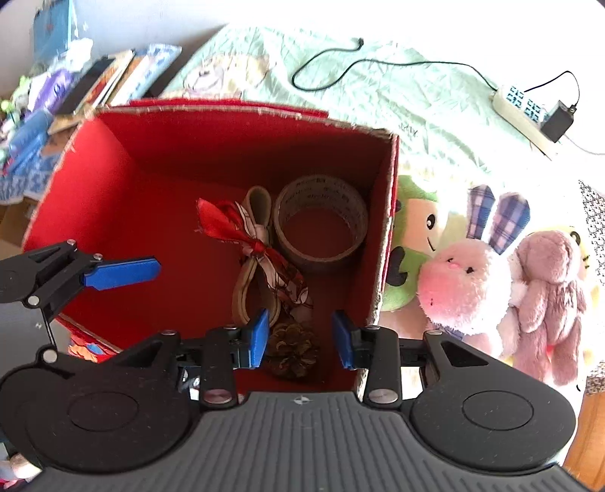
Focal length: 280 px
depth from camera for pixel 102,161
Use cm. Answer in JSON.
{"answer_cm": 24}
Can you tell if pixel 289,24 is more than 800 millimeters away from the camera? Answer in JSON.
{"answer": false}
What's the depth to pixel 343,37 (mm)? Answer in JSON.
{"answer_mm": 431}
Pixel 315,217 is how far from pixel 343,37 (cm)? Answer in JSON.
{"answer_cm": 40}
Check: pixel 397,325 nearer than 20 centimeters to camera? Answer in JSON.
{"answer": false}
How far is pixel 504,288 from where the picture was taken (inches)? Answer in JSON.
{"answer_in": 6}
